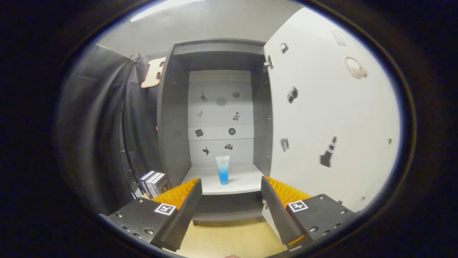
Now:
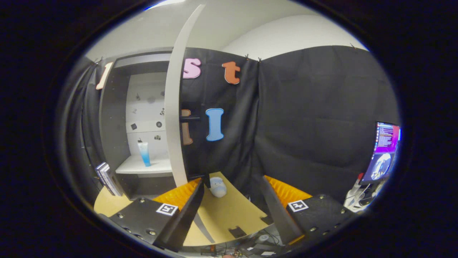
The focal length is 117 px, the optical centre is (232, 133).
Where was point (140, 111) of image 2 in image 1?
[207, 115]
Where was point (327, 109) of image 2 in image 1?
out of view
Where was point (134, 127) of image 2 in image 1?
[199, 134]
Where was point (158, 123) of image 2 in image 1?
[231, 130]
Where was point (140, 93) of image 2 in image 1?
[205, 93]
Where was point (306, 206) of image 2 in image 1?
on the gripper
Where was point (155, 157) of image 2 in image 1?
[228, 170]
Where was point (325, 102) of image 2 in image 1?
out of view
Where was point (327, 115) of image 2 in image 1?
out of view
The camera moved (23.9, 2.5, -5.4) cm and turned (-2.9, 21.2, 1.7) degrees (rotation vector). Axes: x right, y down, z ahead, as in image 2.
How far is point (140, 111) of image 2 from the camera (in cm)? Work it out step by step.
In image 1: (207, 115)
Lens distortion: too large to triangulate
Depth by eye ≈ 56.6 cm
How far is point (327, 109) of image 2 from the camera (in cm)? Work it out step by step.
In image 1: out of view, so can't triangulate
Depth by eye ≈ 52.6 cm
